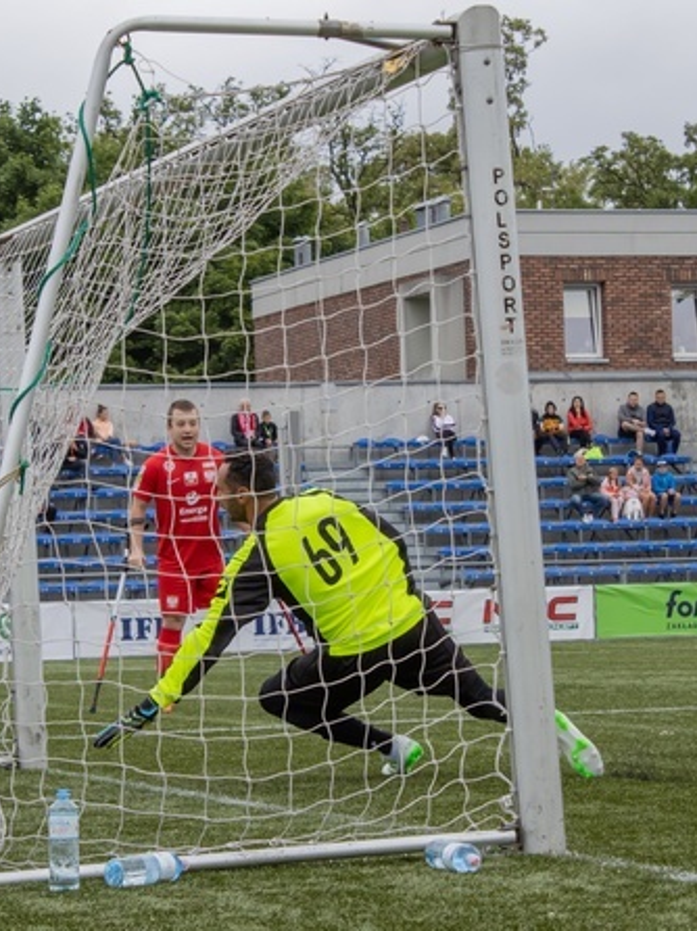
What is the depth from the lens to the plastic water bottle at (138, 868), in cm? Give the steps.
Edge pixels: (103, 875), (183, 864)
True span across the line of sight ≈ 25.3 cm
Span in the image = √((183 - 103)² + (875 - 864)²) = 81 px
Focal length ≈ 1970 px
Depth = focal length × true span / span in the image = 1970 × 25.3 / 81 = 615.3 cm
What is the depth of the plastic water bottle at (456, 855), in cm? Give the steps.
Edge pixels: (424, 854), (482, 860)
True span across the line of sight ≈ 18.6 cm
Span in the image = √((482 - 424)² + (860 - 854)²) = 58 px
Depth = focal length × true span / span in the image = 1970 × 18.6 / 58 = 631.8 cm
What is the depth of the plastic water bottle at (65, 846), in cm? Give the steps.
Edge pixels: (63, 788), (63, 891)
True span across the line of sight ≈ 31.9 cm
Span in the image = 891 - 788 = 103 px
Depth = focal length × true span / span in the image = 1970 × 31.9 / 103 = 610.1 cm
